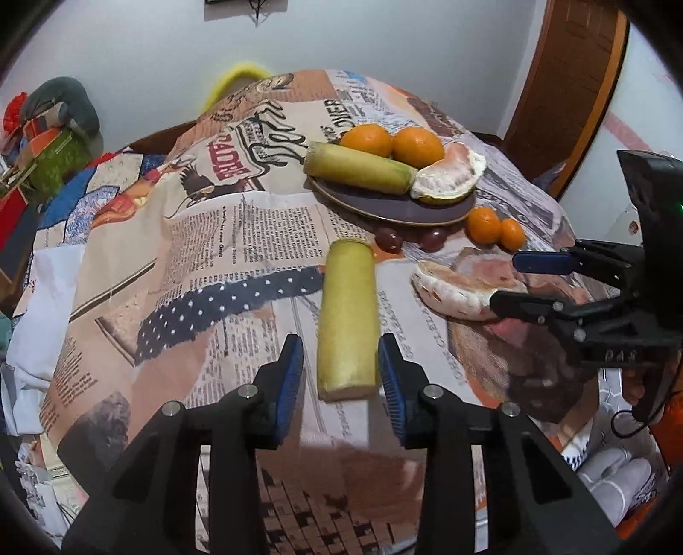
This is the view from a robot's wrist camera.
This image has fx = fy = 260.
How far does the surface at (430, 74) lie from the point of view of this shot? Give it in centimetres. A rough figure will do. Spell it out. -> One hundred thirty-one centimetres
Going by depth from the camera, is the table at (239, 239) the nearer one relative to the plate at (401, 209)? Answer yes or no. -> Yes
What is the distance between the camera and the surface at (141, 130)? Give it in centimetres. A rough figure will do. Spell it out. -> Ninety-seven centimetres
how far apart the table at (239, 239) and the plate at (401, 209)
Give it in centimetres. A rough figure will do. Spell it out. -> Sixteen centimetres
Pick the farther one: the surface at (345, 277) or the surface at (370, 462). -> The surface at (345, 277)
Which of the surface at (185, 223) and the surface at (519, 259) is at the greater distance from the camera? -> The surface at (185, 223)
